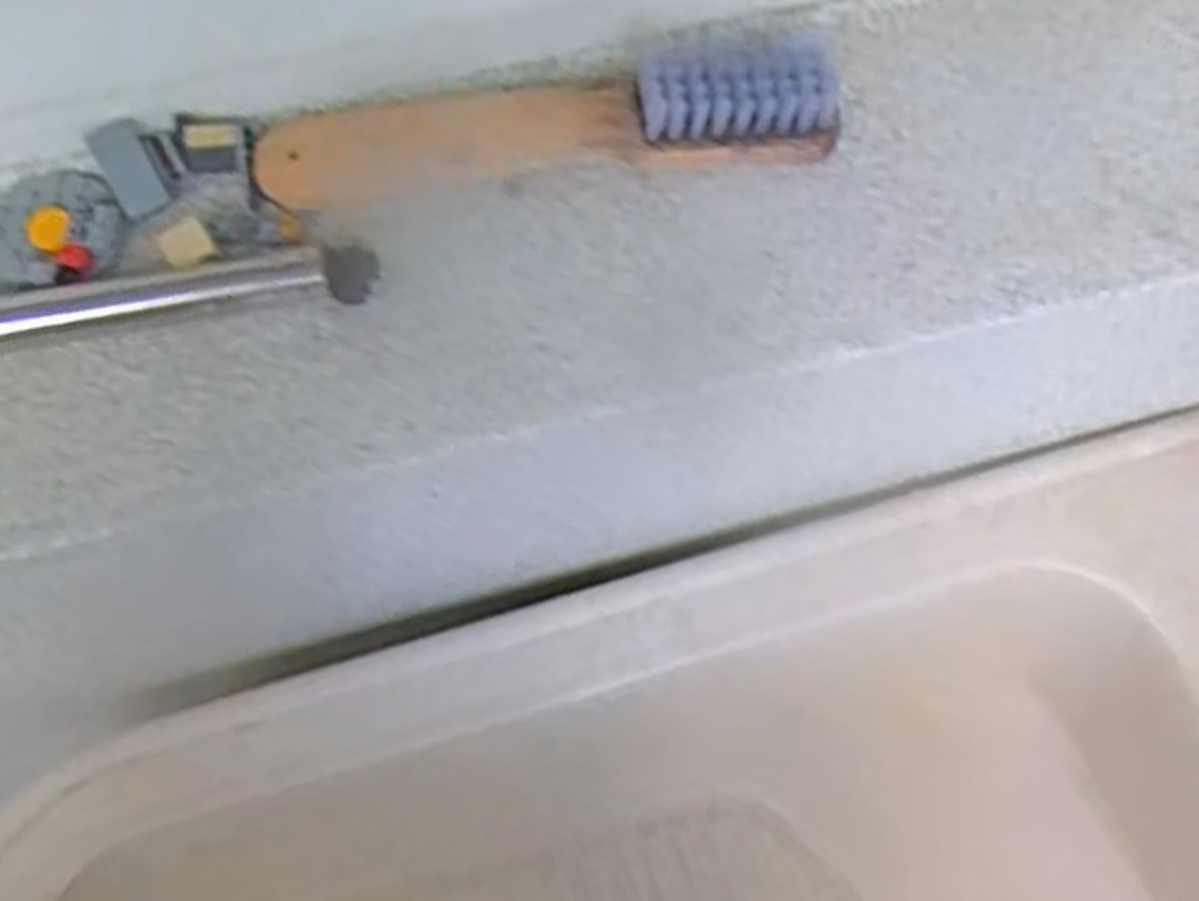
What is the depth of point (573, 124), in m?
0.420
